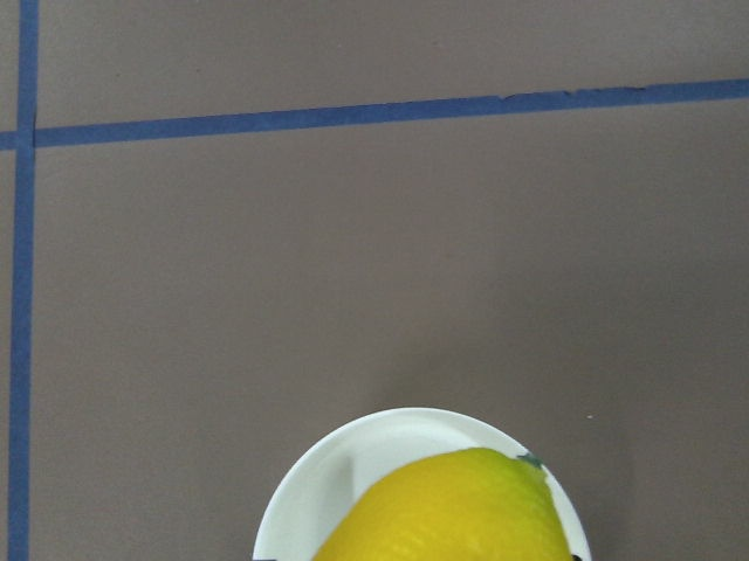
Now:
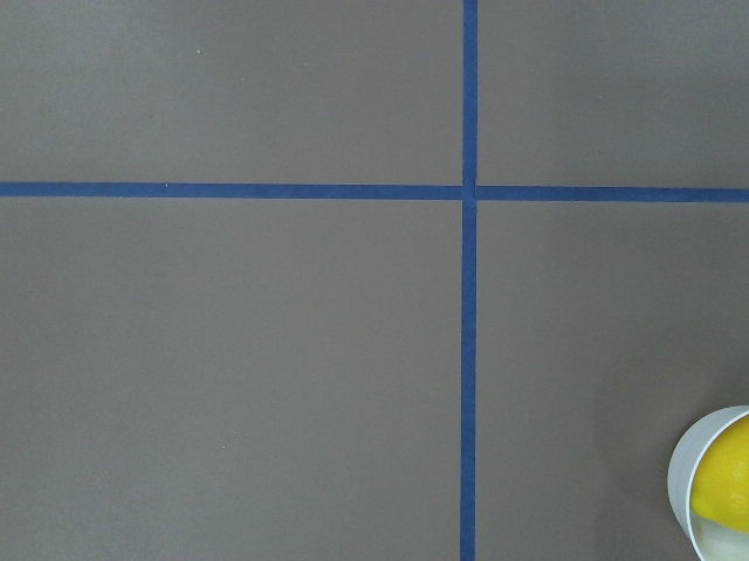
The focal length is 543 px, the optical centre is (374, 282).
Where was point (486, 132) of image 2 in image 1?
[48, 60]
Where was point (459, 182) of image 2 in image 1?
[13, 127]
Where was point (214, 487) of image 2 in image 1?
out of view
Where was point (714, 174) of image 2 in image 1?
[352, 87]
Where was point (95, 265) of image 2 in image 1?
out of view
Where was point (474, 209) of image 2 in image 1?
[31, 161]
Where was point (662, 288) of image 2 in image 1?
[287, 247]
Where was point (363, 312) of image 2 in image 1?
out of view
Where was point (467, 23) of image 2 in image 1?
out of view
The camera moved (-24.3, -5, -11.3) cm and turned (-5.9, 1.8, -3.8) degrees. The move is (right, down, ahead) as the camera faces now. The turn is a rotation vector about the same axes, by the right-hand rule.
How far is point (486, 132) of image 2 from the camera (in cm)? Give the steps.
Match in image 1: (48, 60)
Lens distortion: small
With the camera's turn undone = (48, 60) rotated by (5.9, -1.8, 3.8) degrees = (25, -37)
Parallax in x = 25 - 486 = -461 px
Pixels from centre = 25 - 374 = -349 px
Depth = (focal length × move right - pixels from centre × move ahead) / parallax = (543 × (-24.3) - (-349) × (-11.3)) / (-461) = (-13194.9 - 3943.7) / (-461) = -17138.6 / (-461) = 37.2 cm
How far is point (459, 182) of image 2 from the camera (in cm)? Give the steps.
Match in image 1: (13, 127)
Lens distortion: small
With the camera's turn undone = (13, 127) rotated by (5.9, -1.8, 3.8) degrees = (-13, 34)
Parallax in x = -13 - 459 = -472 px
Pixels from centre = -13 - 374 = -387 px
Depth = (focal length × move right - pixels from centre × move ahead) / parallax = (543 × (-24.3) - (-387) × (-11.3)) / (-472) = (-13194.9 - 4373.1) / (-472) = -17568 / (-472) = 37.2 cm
